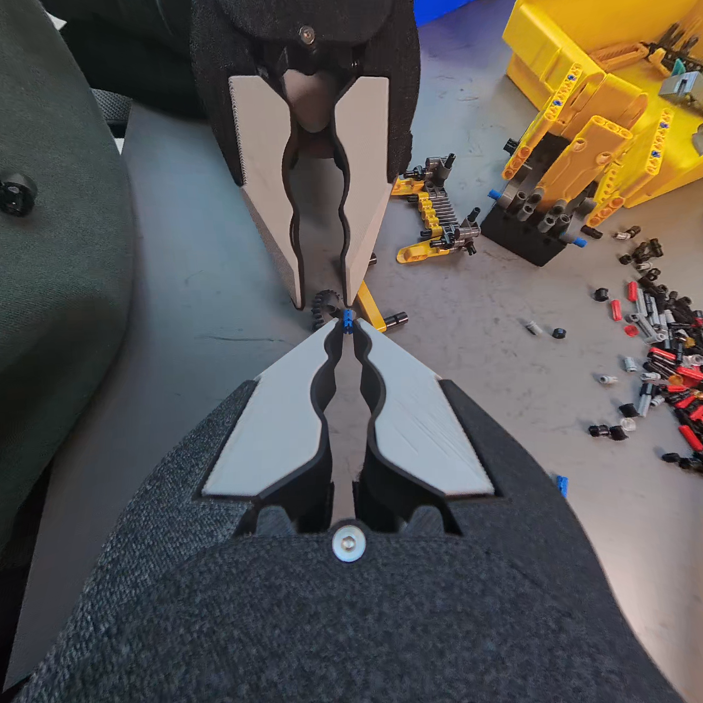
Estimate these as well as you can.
Input: Identify whichever of pixel x=527, y=627 and the black gear at x=323, y=306 lies farther from the camera.
Output: The black gear at x=323, y=306
Input: Roughly how much farther back than pixel x=0, y=104 is pixel x=616, y=419 (millimetres)?
Output: ~52 mm
Input: Between pixel x=696, y=595 and pixel x=474, y=200, how much farther out is the latter (millimetres)?
Output: ~77 mm
Input: What's the distance from my viewpoint to pixel x=663, y=467 (millimetres)?
Output: ~186 mm
Input: Find the depth of pixel x=404, y=210. Give it in millimetres.
Output: ~229 mm
Input: What's the length of the vector from the black gear at x=323, y=306 to pixel x=474, y=200 (millimetres)?
Output: ~160 mm
